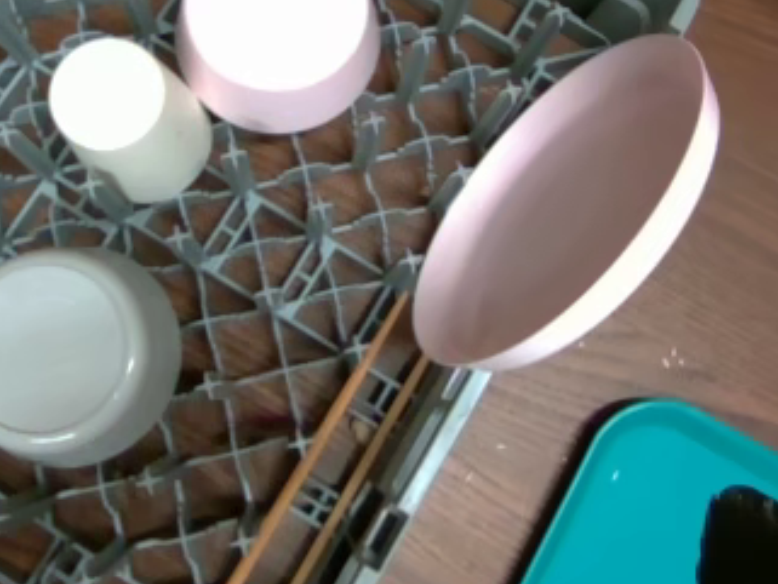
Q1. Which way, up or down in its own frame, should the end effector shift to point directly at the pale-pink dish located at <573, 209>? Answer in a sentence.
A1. To aim directly at the pale-pink dish located at <573, 209>, the end effector must shift, in its own frame, down.

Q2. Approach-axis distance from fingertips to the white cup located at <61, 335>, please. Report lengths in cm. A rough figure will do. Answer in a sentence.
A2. Looking down the gripper's axis, the fingertips are behind the white cup located at <61, 335> by 25 cm.

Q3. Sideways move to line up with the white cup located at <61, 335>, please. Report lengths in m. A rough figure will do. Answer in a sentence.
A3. The lateral offset of the white cup located at <61, 335> from the gripper fingertips is 0.13 m to the left.

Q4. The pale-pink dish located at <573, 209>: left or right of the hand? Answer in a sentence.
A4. The side of the gripper that the pale-pink dish located at <573, 209> is on is the right.

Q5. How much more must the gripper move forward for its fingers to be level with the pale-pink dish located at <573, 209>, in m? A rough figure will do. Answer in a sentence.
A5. For the fingertips to be even with the pale-pink dish located at <573, 209>, the arm must advance 0.28 m.

